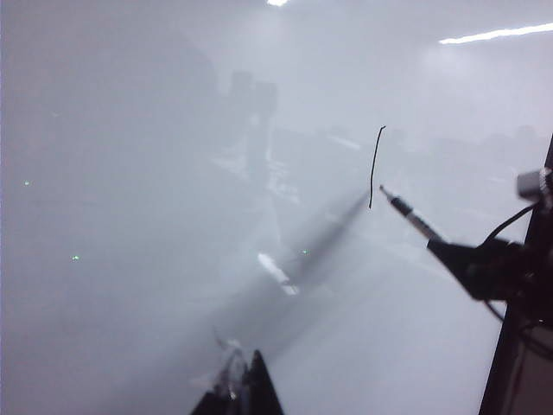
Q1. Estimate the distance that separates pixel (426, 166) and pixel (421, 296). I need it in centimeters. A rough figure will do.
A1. 18cm

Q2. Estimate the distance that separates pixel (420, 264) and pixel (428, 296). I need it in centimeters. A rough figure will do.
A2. 6cm

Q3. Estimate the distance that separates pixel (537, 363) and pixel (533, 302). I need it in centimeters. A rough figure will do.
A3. 146cm

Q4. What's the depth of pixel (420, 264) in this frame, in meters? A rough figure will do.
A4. 0.52m

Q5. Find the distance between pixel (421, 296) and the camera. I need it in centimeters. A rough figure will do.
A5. 54cm

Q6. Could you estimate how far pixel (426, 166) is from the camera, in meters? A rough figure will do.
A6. 0.49m

